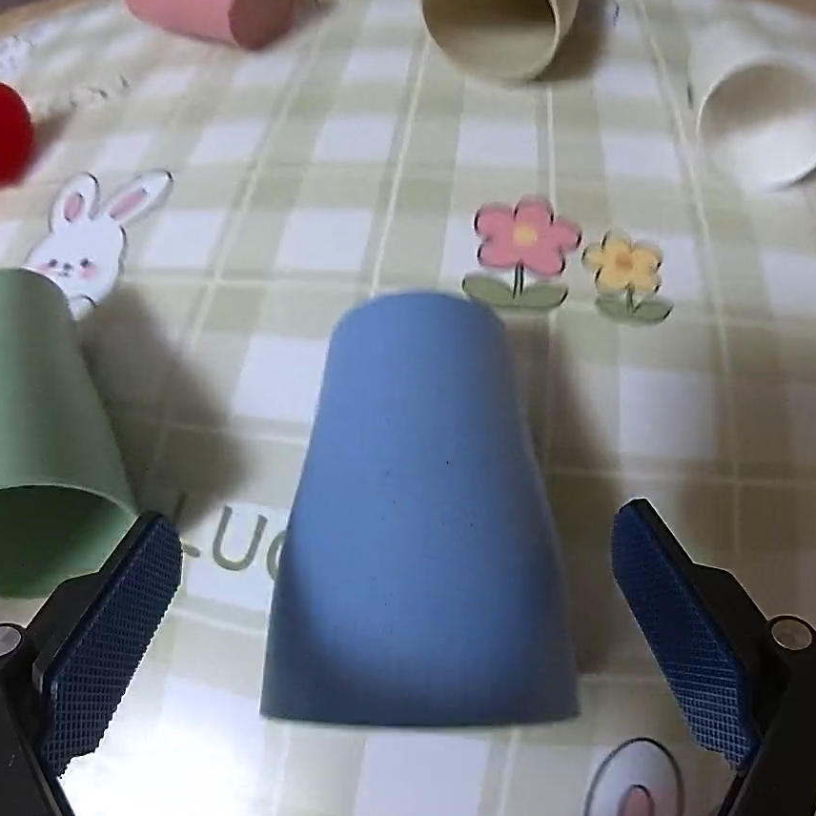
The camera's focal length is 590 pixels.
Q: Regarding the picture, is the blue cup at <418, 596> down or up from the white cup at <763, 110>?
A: down
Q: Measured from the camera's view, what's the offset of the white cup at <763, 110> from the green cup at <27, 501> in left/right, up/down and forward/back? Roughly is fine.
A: right: 31 centimetres, up: 17 centimetres, forward: 4 centimetres
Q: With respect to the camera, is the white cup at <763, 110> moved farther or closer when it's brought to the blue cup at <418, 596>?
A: closer
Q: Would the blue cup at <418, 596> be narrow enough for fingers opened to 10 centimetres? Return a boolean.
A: true
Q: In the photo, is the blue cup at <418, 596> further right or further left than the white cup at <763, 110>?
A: left
